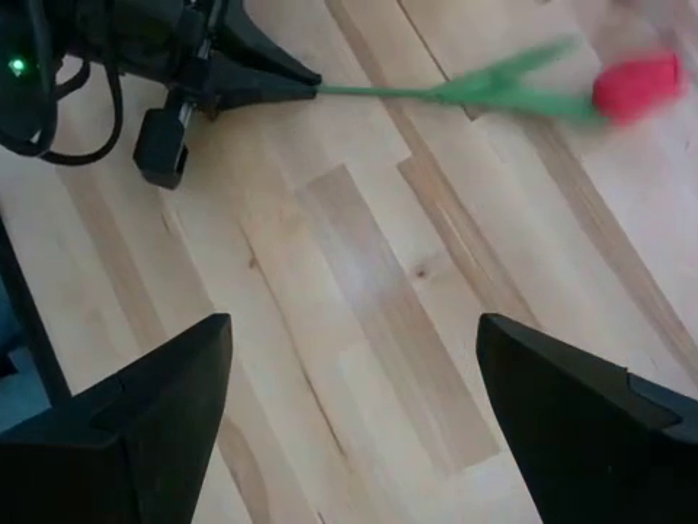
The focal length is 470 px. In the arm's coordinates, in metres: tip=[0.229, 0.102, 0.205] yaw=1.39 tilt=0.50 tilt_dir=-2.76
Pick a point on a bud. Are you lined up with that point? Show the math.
Bud: at (633, 82)
Spot straight below the gripper: (428, 303)
Gap right in the picture ≈ 0.126 m
Gap up in the picture ≈ 0.138 m
Picture right, in the arm's axes = (cos(yaw), sin(yaw)) = (cos(1.39), sin(1.39)) = (0.180, 0.984)
Picture up, in the arm's axes = (-sin(yaw), cos(yaw)) = (-0.984, 0.180)
Move = gap right * picture right + gap up * picture up = 0.126 * (0.180, 0.984) + 0.138 * (-0.984, 0.180) = (-0.113, 0.149) m
Goal = tip + move = (0.229, 0.102) + (-0.113, 0.149) = (0.116, 0.251) m
Distance to move = sqrt((-0.113)^2 + 0.149^2) = 0.187 m
Lined up (within 0.02 m)? 0.187 >= 0.02, so no
